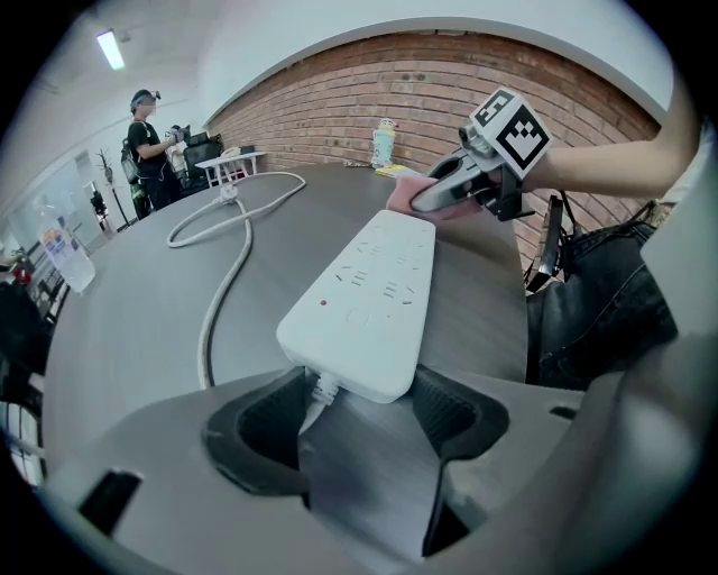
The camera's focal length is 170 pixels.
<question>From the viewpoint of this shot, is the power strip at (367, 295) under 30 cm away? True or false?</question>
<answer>true</answer>
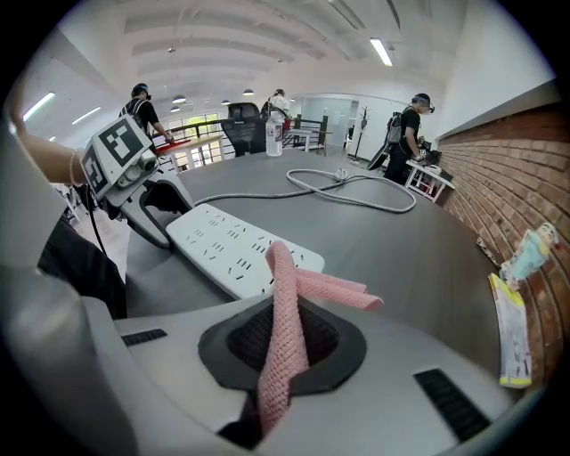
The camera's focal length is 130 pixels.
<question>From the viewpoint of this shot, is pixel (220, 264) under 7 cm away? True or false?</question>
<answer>false</answer>
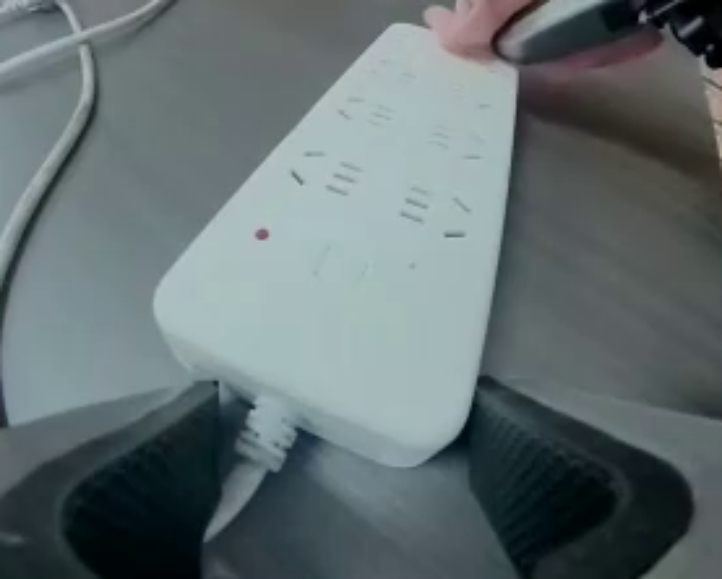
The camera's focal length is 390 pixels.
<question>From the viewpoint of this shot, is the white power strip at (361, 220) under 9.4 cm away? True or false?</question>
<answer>false</answer>
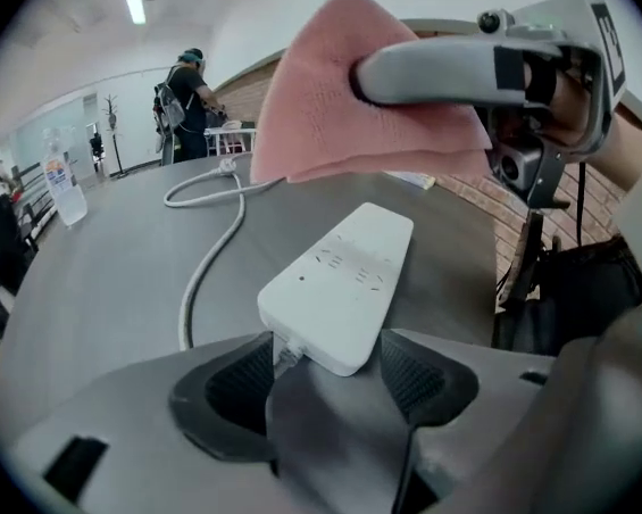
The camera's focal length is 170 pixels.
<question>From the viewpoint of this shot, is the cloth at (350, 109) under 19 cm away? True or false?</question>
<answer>true</answer>
